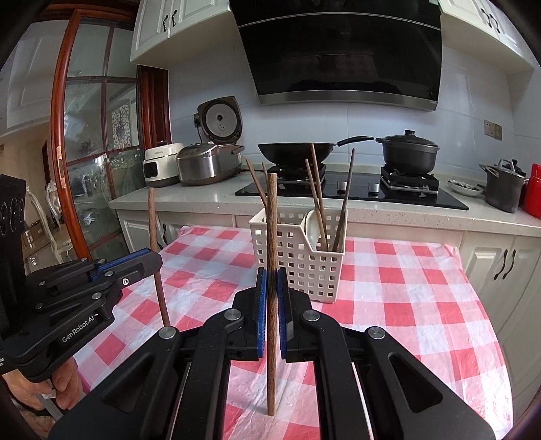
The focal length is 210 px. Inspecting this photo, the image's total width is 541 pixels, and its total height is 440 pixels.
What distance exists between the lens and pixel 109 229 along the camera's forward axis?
3.490 feet

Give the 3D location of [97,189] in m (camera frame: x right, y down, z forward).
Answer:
(-1.091, -0.218, 0.961)

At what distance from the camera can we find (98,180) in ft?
3.112

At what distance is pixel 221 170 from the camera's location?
0.928m

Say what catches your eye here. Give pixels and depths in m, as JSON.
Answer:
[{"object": "white slotted basket", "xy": [306, 267], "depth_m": 0.322}, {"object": "red-checked table", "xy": [406, 291], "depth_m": 0.333}, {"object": "white spoon", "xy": [309, 223], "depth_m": 0.365}]

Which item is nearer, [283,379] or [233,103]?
[283,379]

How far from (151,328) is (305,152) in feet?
2.247

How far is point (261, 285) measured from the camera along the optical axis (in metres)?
0.103

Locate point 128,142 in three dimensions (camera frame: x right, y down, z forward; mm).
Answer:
(-998, -566, 1128)

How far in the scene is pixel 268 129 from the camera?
1.082 m

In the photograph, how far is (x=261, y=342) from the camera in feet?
0.233

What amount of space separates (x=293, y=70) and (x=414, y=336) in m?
1.028

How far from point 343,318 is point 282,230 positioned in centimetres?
17.7

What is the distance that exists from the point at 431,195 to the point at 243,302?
2.552 ft

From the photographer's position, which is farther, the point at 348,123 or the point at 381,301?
the point at 348,123

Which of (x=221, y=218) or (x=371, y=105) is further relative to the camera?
(x=371, y=105)

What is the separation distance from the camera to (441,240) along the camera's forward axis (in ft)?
1.516

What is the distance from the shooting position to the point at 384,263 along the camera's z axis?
42.8 centimetres
